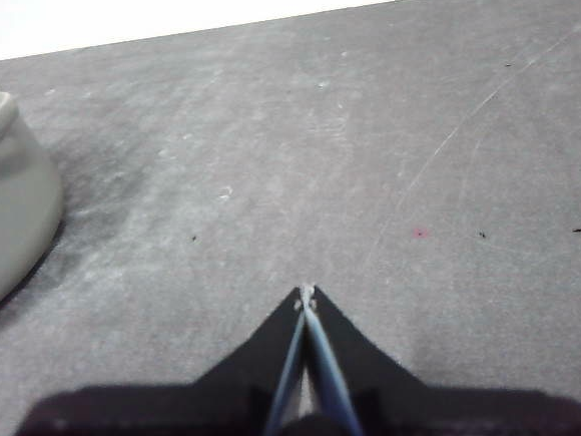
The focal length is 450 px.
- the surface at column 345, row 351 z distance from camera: 91 millimeters
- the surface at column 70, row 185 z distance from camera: 426 millimeters
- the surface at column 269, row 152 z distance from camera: 401 millimeters
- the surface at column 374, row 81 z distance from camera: 468 millimeters
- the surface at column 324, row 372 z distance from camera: 96 millimeters
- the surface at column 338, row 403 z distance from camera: 83 millimeters
